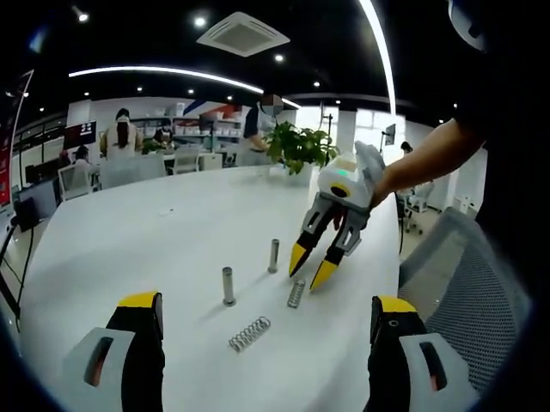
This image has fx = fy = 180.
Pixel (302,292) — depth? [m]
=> 0.242 meters.
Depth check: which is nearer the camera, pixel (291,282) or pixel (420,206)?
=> Pixel (291,282).
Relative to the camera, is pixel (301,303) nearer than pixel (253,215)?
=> Yes.
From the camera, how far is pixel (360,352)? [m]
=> 0.144 meters.
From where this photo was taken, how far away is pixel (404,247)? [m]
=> 1.992 meters.
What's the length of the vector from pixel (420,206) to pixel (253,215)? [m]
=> 3.207 meters.
